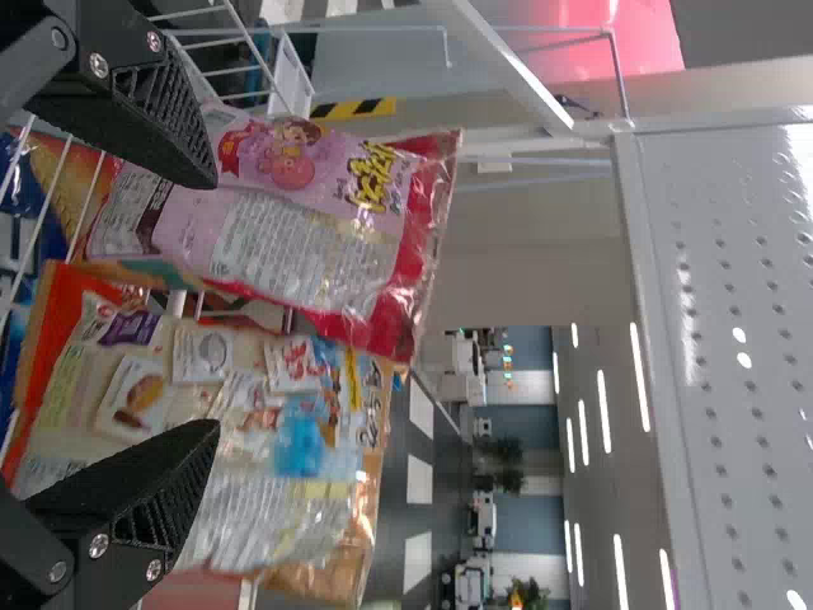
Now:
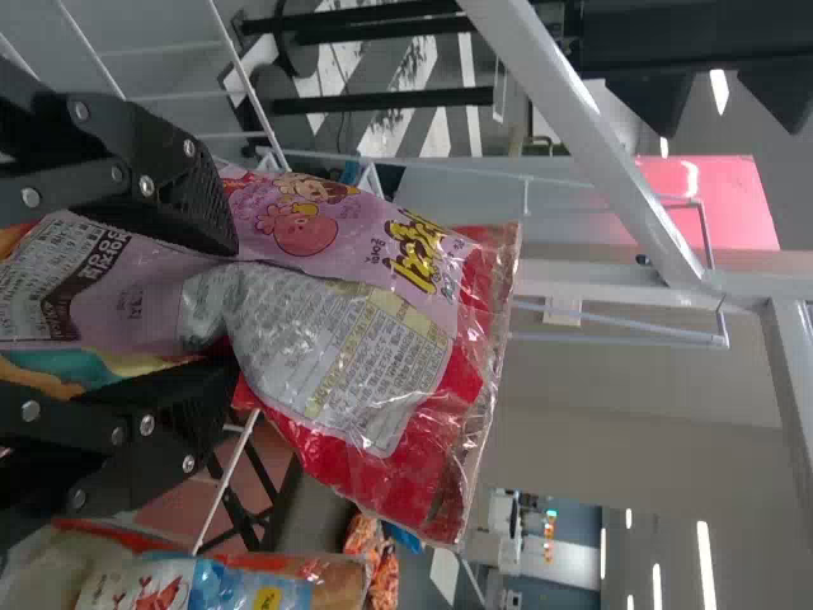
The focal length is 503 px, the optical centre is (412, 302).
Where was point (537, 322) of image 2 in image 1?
[473, 173]
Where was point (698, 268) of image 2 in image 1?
[569, 121]
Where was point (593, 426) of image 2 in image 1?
[533, 259]
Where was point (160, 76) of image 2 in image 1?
out of view
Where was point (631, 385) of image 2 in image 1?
[561, 218]
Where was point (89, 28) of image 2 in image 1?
out of view
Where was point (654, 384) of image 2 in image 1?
[580, 213]
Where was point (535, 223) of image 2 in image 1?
[458, 75]
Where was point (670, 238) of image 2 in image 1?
[547, 105]
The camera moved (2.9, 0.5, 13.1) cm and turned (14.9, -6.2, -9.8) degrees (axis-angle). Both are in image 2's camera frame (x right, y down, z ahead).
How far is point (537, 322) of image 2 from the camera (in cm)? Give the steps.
Match in image 1: (473, 173)
Lens distortion: small
Without the rotation = (473, 173) rotated by (-14.9, 6.2, 9.8) degrees = (537, 321)
Shift in y = 321 - 322 = -1 px, too small to triangulate
Depth ≈ 149.8 cm
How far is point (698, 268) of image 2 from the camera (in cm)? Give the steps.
Match in image 1: (569, 121)
Lens distortion: small
Without the rotation = (569, 121) rotated by (-14.9, 6.2, 9.8) degrees = (639, 287)
Shift in x = 639 - 698 = -59 px
Pixels from centre = 639 - 412 = 227 px
Depth = (focal length * move right - pixels from centre * move ahead) / shift = (503 * 2.9 - 227 * 13.1) / (-59) = (1458.7 - 2973.7) / (-59) = -1515 / (-59) = 25.7 cm
